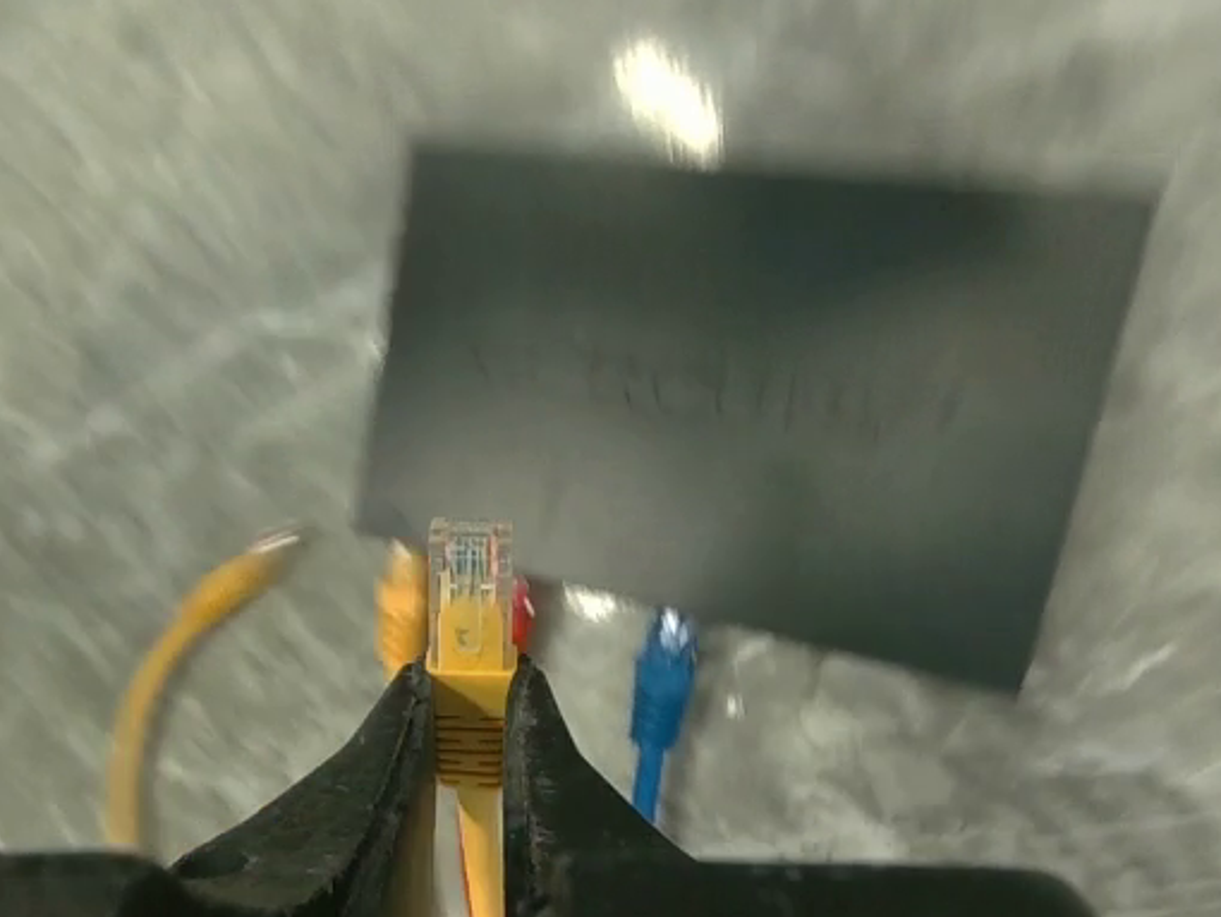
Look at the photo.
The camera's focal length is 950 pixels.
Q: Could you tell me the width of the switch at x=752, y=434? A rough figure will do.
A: 100 mm
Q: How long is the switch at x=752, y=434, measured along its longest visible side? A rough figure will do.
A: 163 mm
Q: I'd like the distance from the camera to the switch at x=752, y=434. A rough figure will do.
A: 212 mm
